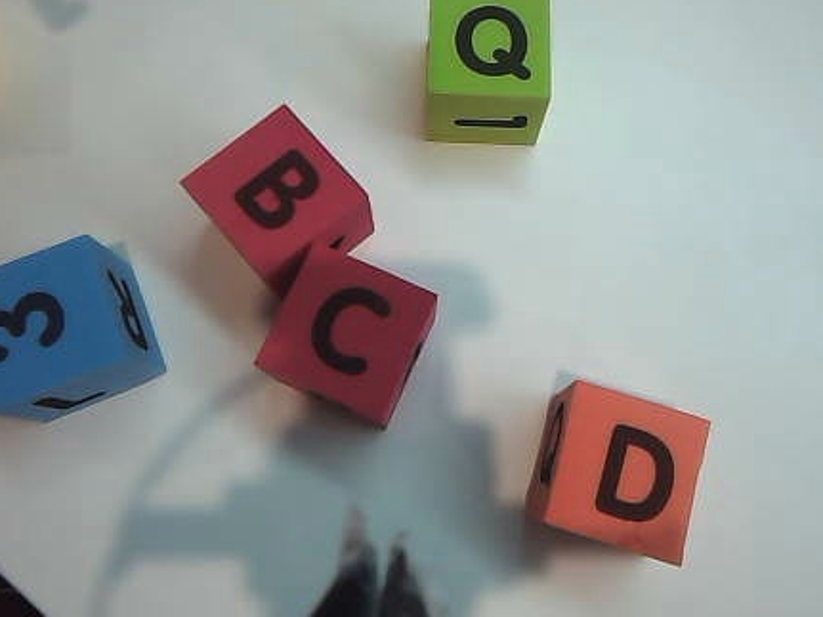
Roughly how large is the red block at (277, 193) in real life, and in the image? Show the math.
Actual size ≈ 5.1 cm
Opposite edges: (234, 142), (320, 243)
Size in pixels = √((320 − 234)² + (243 − 142)²) = 133 px
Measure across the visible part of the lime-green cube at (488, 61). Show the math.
Actual size ≈ 4.9 cm
Opposite edges: (429, 59), (551, 64)
Size in pixels = √((551 − 429)² + (64 − 59)²) = 122 px
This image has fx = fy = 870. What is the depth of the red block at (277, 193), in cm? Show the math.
Distance = focal length × actual size / size in pixels = 870 × 5.1 / 133 = 33.4 cm
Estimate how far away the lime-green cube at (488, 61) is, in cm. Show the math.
Distance = focal length × actual size / size in pixels = 870 × 4.9 / 122 = 34.9 cm
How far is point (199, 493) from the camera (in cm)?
34.3
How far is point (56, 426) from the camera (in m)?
0.347
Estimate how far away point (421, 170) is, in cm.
38.5
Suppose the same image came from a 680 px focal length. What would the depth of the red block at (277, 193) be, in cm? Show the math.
Distance = focal length × actual size / size in pixels = 680 × 5.1 / 133 = 26.1 cm
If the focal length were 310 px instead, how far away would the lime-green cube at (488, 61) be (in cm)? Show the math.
Distance = focal length × actual size / size in pixels = 310 × 4.9 / 122 = 12.5 cm
